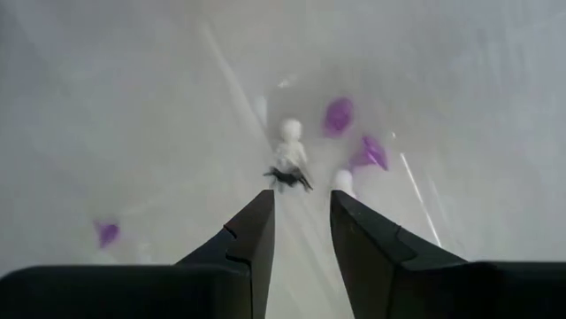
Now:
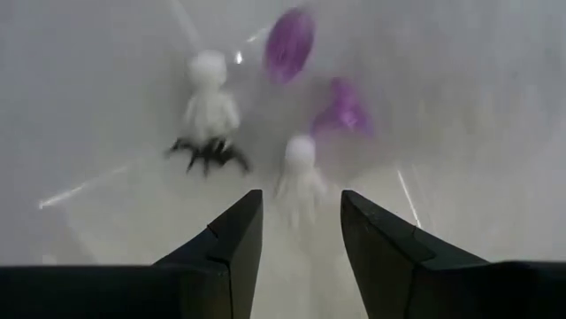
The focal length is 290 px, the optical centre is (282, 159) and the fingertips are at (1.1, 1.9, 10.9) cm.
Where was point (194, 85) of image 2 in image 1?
[281, 137]
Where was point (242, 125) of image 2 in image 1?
[309, 162]
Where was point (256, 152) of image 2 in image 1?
[316, 179]
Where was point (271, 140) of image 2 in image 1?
[325, 171]
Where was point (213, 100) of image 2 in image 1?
[292, 146]
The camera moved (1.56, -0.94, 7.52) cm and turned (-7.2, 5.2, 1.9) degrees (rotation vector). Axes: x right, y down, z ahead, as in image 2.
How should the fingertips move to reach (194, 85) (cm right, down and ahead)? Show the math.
Match in image 1: (281, 137)
Lens distortion: small
With the camera's turn undone = (281, 137) rotated by (7.2, -5.2, -1.9) degrees = (253, 100)
Parallax in x = 253 − 194 = 59 px
Pixels from centre = 253 − 282 = -29 px
Depth = (focal length × move right − pixels from centre × move ahead) ÷ parallax = (290 × 1.56 − (-29) × 7.52) ÷ 59 = (452.4 − (-218.08)) ÷ 59 = 670.48 ÷ 59 = 11.4 cm
Right of the camera = (x − centre x) × depth ÷ focal length = (194 − 282) × 11.4 ÷ 290 = -3.5 cm
Down from the camera = (y − centre y) × depth ÷ focal length = (85 − 159) × 11.4 ÷ 290 = -2.9 cm
From the fingertips = (right, down, depth) − fingertips = (-3.5, -2.9, 11.4) − (1.1, 1.9, 10.9) = (-4.6, -4.8, 0.5) cm
Between the fingers? no
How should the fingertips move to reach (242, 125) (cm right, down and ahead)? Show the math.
Match in image 1: (309, 162)
Lens distortion: small
With the camera's turn undone = (309, 162) rotated by (7.2, -5.2, -1.9) degrees = (282, 125)
Parallax in x = 282 − 242 = 40 px
Pixels from centre = 282 − 282 = 0 px
Depth = (focal length × move right − pixels from centre × move ahead) ÷ parallax = (290 × 1.56 − 0 × 7.52) ÷ 40 = (452.4 − 0) ÷ 40 = 452.4 ÷ 40 = 11.3 cm
Right of the camera = (x − centre x) × depth ÷ focal length = (242 − 282) × 11.3 ÷ 290 = -1.6 cm
Down from the camera = (y − centre y) × depth ÷ focal length = (125 − 159) × 11.3 ÷ 290 = -1.3 cm
From the fingertips = (right, down, depth) − fingertips = (-1.6, -1.3, 11.3) − (1.1, 1.9, 10.9) = (-2.7, -3.2, 0.4) cm
Between the fingers? no
